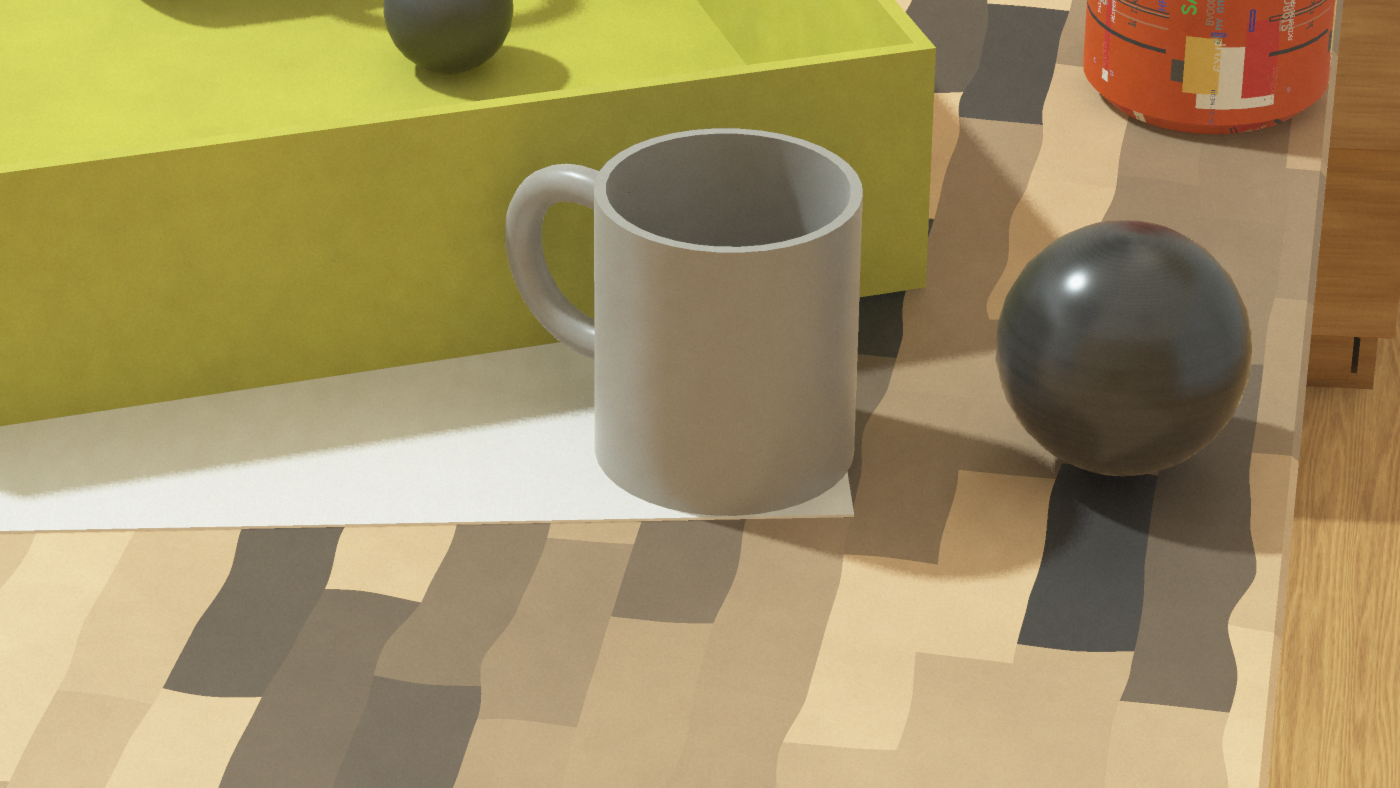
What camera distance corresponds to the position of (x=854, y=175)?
1093 mm

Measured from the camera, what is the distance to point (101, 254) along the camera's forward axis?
43.89 inches

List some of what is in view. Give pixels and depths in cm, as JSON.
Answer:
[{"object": "mug", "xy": [711, 325], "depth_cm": 106.7}]

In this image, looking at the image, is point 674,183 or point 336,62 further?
point 336,62

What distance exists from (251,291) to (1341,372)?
159.0 centimetres

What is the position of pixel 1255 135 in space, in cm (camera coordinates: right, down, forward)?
(16.9, -7.9, 128.9)

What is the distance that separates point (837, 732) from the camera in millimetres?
1013

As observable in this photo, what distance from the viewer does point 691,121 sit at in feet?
3.778

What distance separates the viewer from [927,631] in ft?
3.447

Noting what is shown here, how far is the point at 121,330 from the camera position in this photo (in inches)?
44.40

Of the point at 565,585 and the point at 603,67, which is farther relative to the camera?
the point at 603,67

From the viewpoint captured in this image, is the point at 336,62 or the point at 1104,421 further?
the point at 336,62

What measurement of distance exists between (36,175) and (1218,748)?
33.9 cm

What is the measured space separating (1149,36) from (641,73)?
15.8 cm

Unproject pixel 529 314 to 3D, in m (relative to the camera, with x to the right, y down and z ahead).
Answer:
(-0.047, -0.022, 1.165)

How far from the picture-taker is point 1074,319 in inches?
42.45

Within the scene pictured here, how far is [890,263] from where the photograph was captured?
1.194m

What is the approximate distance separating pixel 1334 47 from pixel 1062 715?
0.392 metres
